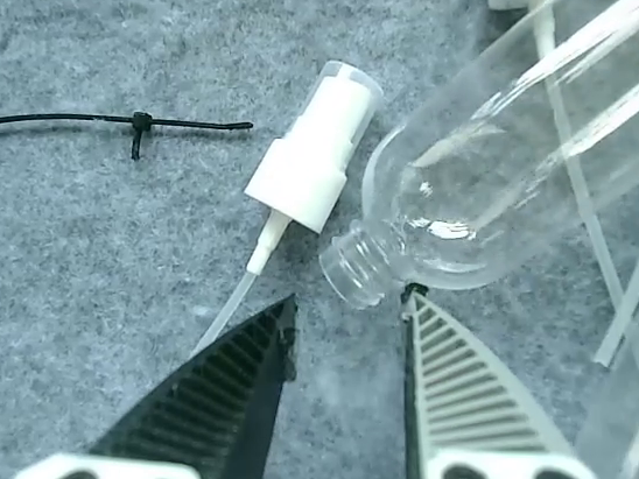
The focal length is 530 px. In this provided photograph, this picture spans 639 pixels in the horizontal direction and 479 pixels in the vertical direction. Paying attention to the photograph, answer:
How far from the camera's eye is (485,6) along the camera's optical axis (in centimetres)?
14.4

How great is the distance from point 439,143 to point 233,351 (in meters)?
0.08

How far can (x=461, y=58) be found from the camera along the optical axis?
0.14 meters

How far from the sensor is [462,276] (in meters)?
0.14

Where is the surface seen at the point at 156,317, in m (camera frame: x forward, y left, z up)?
(0.159, 0.049, -0.024)

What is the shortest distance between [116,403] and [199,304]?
0.04m

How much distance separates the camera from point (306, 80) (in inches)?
6.03

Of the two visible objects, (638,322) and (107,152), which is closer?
(638,322)

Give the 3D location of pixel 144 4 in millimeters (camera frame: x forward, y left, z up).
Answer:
(165, 55, 74)

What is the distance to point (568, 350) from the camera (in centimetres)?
13.6

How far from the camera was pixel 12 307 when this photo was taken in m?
0.17

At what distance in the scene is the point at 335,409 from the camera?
14.7 cm

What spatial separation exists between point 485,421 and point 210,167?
0.352ft

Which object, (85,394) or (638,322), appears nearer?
(638,322)

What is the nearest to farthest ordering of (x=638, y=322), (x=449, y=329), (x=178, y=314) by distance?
(x=449, y=329) → (x=638, y=322) → (x=178, y=314)

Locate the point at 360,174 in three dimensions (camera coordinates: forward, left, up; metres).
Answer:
(0.149, -0.012, 0.018)

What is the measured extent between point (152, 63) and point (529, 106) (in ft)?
0.37

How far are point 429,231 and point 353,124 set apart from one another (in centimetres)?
3.4

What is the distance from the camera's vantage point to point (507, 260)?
0.455 ft

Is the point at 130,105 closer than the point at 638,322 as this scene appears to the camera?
No

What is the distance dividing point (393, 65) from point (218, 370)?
96mm

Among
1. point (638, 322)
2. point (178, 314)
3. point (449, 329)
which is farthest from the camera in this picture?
point (178, 314)

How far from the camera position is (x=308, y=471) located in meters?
0.15
